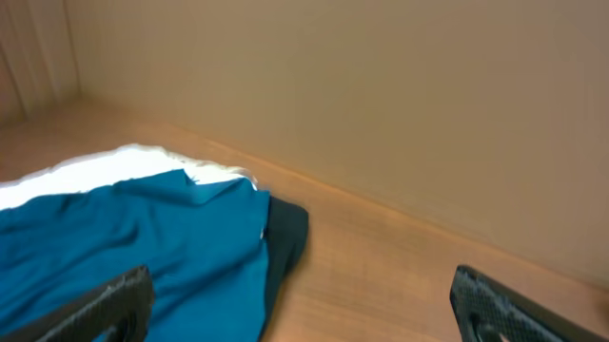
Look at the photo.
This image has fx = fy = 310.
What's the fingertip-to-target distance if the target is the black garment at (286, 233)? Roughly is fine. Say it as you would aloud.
three hundred fifty-two millimetres

